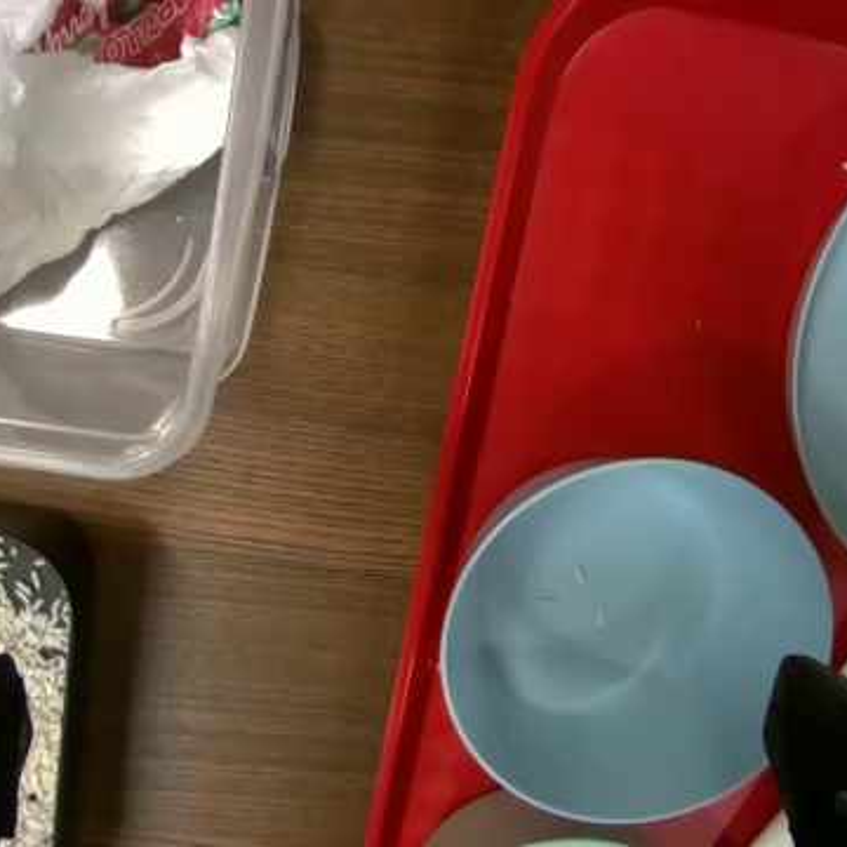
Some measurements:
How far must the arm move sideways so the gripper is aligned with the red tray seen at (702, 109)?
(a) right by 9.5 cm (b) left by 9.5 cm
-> a
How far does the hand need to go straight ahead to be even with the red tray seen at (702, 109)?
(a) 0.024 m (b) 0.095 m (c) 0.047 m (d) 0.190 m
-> d
